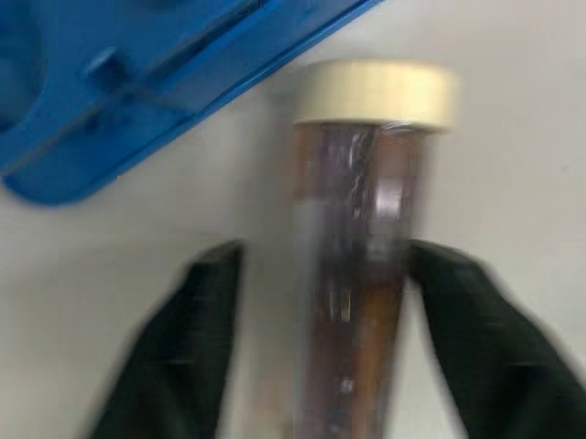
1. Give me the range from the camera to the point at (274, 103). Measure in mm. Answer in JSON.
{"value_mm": 101}
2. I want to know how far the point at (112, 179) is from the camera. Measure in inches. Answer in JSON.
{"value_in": 4.1}
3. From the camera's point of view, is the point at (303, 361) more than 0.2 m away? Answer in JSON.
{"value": false}
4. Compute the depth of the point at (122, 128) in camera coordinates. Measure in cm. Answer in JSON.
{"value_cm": 9.6}
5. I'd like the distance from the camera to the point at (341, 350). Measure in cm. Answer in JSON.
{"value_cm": 8.8}
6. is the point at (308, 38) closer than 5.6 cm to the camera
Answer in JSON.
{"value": false}
